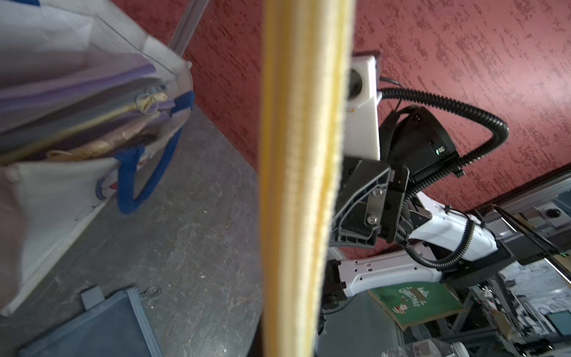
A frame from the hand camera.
Tell me which of the spot at pixel (77, 208) and the spot at pixel (367, 164) is more distant from the lens.
the spot at pixel (77, 208)

Tell me which of the spot at pixel (409, 71) and the spot at pixel (428, 310) is more distant from the lens.
the spot at pixel (428, 310)

Tell me which of the spot at pixel (223, 172) and the spot at pixel (394, 223) is more distant from the lens.
the spot at pixel (223, 172)

